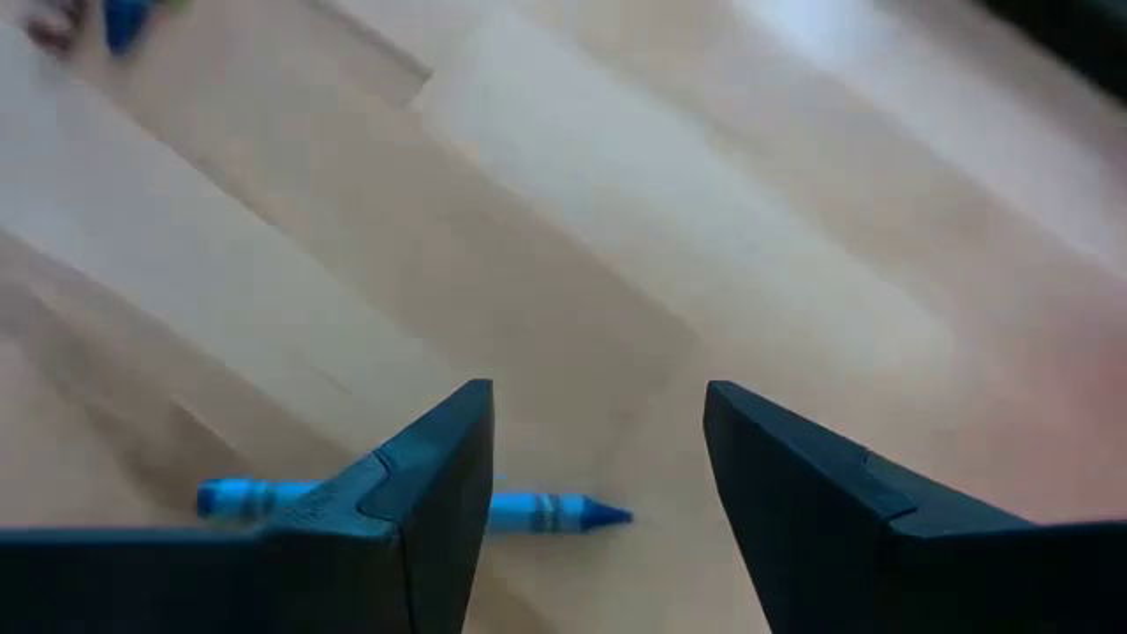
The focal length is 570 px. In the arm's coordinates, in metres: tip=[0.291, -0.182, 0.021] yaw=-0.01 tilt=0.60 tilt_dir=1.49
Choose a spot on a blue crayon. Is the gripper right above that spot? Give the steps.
Blue crayon: at (536, 513)
Spot straight below the gripper: (597, 423)
Offset right in the picture ≈ -0.015 m
Offset up in the picture ≈ -0.020 m
Picture right, in the arm's axes = (cos(yaw), sin(yaw)) = (cos(-0.01), sin(-0.01)) = (1.000, -0.010)
Picture up, in the arm's axes = (-sin(yaw), cos(yaw)) = (0.010, 1.000)
Move = offset right · picture right + offset up · picture up = -0.015 · (1.000, -0.010) + (-0.020) · (0.010, 1.000) = (-0.015, -0.020) m
Target = tip + move = (0.291, -0.182) + (-0.015, -0.020) = (0.276, -0.202) m
Length of the move = √((-0.015)² + (-0.020)²) = 0.025 m
Lined up (within 0.02 m)? 0.025 ≥ 0.02, so no
